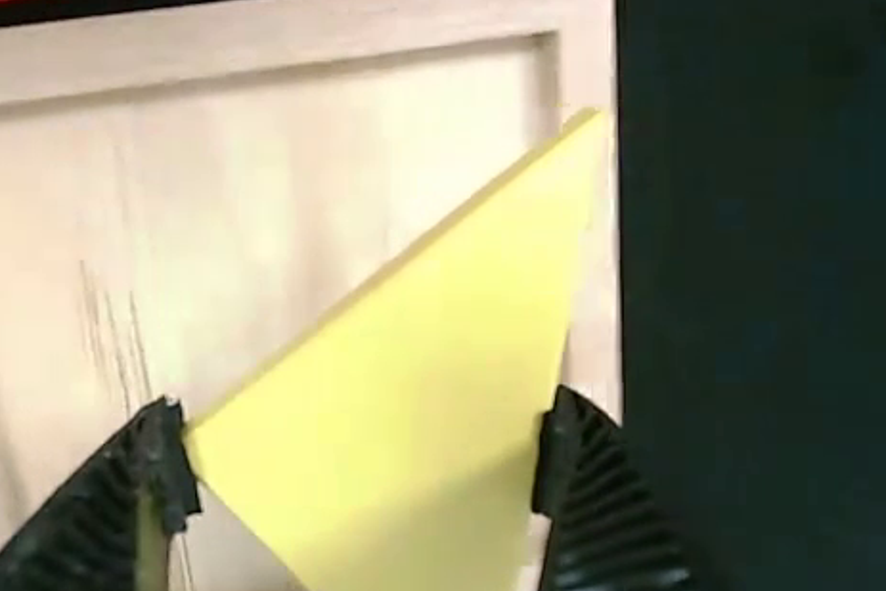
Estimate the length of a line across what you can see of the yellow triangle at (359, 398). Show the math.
Real size ≈ 4.3 cm
Opposite edges: (253, 377), (538, 434)
Apparent size = √((538 - 253)² + (434 - 377)²) = 291 px
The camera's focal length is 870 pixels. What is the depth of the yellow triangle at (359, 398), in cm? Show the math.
Distance from the camera = focal length × real size / apparent size = 870 × 4.3 / 291 = 12.9 cm
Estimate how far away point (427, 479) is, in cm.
13.0
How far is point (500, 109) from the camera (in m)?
0.150
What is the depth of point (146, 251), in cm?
14.3
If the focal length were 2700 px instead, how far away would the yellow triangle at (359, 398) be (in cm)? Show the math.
Distance from the camera = focal length × real size / apparent size = 2700 × 4.3 / 291 = 39.9 cm
